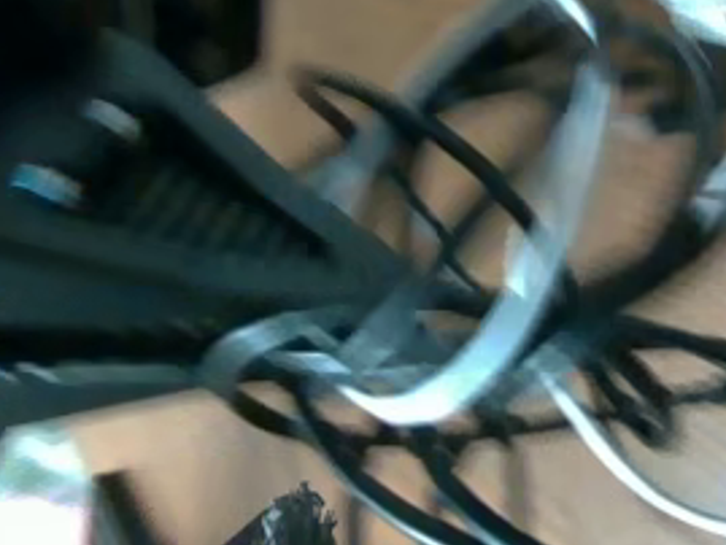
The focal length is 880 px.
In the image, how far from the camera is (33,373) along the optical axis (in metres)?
0.163

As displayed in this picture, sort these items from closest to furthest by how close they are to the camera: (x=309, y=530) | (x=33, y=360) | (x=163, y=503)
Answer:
(x=309, y=530) → (x=33, y=360) → (x=163, y=503)

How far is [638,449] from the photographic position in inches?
9.29

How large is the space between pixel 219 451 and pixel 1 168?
14.61 inches

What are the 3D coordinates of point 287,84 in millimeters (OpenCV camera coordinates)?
(-34, -90, 428)

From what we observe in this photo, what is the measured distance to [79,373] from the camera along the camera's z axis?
0.539ft

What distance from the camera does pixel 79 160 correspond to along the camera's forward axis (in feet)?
0.544

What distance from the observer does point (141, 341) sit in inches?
6.33

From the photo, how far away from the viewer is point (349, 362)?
0.162m

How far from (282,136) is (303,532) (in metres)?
0.356

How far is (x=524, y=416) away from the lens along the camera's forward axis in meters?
0.280

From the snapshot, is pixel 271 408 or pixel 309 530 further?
pixel 271 408

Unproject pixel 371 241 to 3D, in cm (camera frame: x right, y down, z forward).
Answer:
(0.2, -0.6, 17.3)

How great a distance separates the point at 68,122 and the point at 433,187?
0.560 ft

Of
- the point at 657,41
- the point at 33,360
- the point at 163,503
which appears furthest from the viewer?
the point at 163,503

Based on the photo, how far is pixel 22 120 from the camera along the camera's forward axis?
168 millimetres

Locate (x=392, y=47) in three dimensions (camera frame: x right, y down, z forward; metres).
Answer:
(0.013, -0.089, 0.346)

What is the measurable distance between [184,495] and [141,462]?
0.285 ft

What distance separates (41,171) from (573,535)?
18.2 cm

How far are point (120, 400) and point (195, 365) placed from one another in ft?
0.053

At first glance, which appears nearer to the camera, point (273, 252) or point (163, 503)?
point (273, 252)

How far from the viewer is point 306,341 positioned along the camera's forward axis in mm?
163
